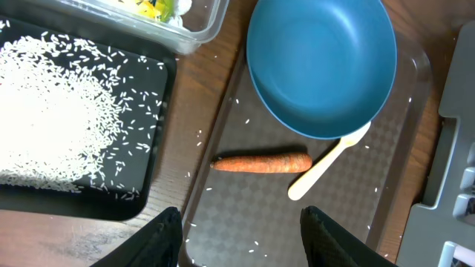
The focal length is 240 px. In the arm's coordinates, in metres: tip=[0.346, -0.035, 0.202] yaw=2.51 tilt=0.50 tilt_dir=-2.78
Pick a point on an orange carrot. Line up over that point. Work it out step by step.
Orange carrot: at (292, 162)
Where the gripper would land: (189, 153)
Error right in the image ≈ 0.127 m
Error up in the image ≈ -0.013 m
Image right, in the arm's axes = (cos(yaw), sin(yaw)) = (cos(2.51), sin(2.51)) = (-0.807, 0.590)
Image up, in the arm's axes = (-sin(yaw), cos(yaw)) = (-0.590, -0.807)
Move = error right · image right + error up · image up = 0.127 · (-0.807, 0.590) + (-0.013) · (-0.590, -0.807) = (-0.095, 0.085) m
Goal = tip + move = (0.346, -0.035) + (-0.095, 0.085) = (0.251, 0.050) m
Length of the move = √((-0.095)² + 0.085²) = 0.127 m
Lined up before moving (within 0.02 m)? 0.127 ≥ 0.02, so no
